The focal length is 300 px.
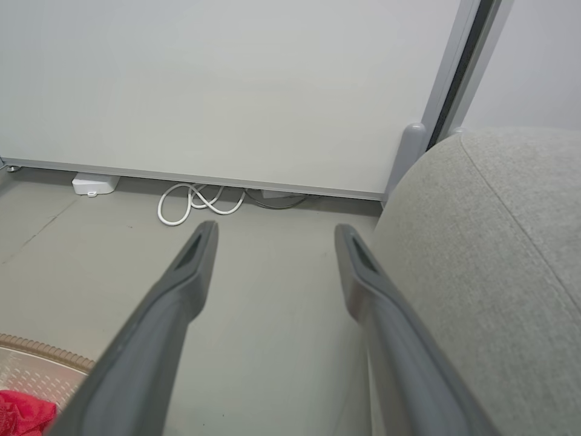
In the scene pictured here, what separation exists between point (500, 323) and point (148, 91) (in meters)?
0.63

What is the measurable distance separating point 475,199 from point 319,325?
1.136 ft

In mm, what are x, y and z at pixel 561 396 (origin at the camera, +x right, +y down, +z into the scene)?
(110, 72, 118)

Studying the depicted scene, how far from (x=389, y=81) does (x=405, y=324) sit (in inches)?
21.26

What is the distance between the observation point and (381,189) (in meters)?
0.66

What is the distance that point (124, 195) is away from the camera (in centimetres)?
71.7

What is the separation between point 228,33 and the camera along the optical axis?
0.49 m

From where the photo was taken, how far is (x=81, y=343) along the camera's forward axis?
1.417 feet

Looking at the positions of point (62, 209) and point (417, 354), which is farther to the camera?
point (62, 209)

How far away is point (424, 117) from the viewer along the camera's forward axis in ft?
1.82

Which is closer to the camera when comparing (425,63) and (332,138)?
(425,63)

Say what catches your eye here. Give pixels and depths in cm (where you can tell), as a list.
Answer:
- looped white cable (196, 202)
- pale partition panel (196, 78): 53.5 cm
- seat (529, 242): 17.0 cm

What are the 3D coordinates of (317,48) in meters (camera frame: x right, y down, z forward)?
(0.044, -0.284, 0.493)

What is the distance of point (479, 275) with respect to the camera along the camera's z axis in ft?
0.59

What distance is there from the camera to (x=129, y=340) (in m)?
0.06

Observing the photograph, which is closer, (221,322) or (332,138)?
(221,322)

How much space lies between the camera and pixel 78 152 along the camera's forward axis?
2.142 ft

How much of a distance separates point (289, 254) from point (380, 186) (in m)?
0.25
